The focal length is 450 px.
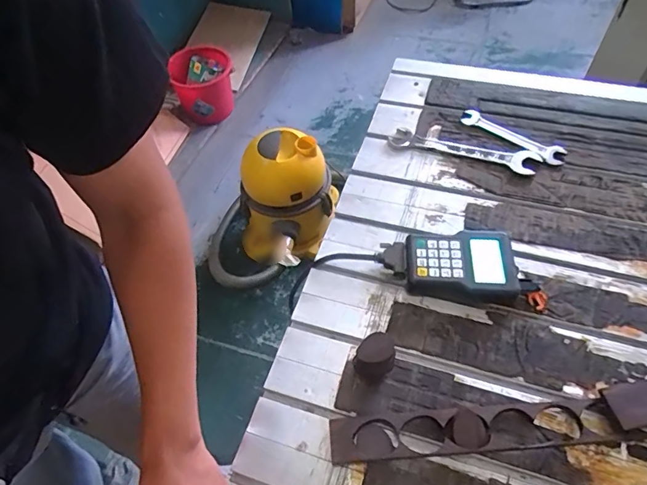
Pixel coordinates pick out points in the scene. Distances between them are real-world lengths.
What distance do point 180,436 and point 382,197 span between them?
1.576 ft

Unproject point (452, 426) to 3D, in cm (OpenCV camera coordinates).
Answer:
(14.8, 21.1, 51.3)

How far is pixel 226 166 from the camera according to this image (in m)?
2.016

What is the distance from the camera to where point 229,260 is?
1643mm

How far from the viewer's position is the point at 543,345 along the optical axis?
58.2 cm

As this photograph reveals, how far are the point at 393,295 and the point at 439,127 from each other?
37.4 cm

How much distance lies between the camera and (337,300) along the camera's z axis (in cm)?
64.1

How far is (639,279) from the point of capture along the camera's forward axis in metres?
0.628

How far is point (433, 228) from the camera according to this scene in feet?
2.323

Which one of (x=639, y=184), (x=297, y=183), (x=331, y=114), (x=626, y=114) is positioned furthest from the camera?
(x=331, y=114)

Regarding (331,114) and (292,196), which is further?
(331,114)

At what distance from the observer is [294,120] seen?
2.116 m

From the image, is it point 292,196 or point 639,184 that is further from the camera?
point 292,196

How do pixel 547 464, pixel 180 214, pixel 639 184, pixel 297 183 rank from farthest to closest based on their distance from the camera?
1. pixel 297 183
2. pixel 639 184
3. pixel 547 464
4. pixel 180 214

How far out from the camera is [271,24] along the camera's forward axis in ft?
7.694

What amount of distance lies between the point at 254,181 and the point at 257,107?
86.0cm

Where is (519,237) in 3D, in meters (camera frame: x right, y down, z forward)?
(0.298, -0.007, 0.683)

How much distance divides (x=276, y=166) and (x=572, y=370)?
99.1 centimetres

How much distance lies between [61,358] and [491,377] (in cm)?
50.9

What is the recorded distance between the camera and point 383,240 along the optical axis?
27.61 inches

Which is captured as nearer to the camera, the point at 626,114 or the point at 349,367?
the point at 349,367

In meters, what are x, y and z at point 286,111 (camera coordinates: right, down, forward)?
(-0.175, -0.620, 2.124)

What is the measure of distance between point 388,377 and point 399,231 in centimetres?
23.3
